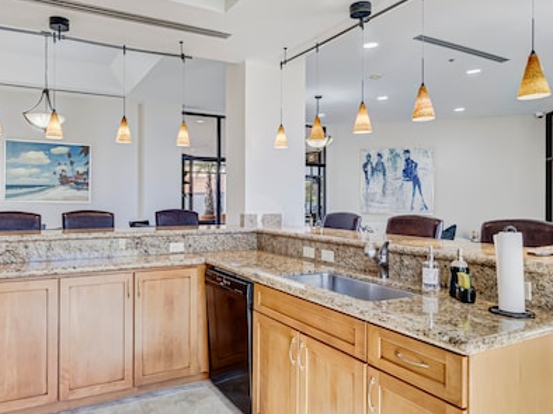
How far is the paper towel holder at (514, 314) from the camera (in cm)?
157.4
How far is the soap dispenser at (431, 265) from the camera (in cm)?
201.0
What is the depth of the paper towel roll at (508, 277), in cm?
159.5
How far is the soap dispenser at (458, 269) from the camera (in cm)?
187.4
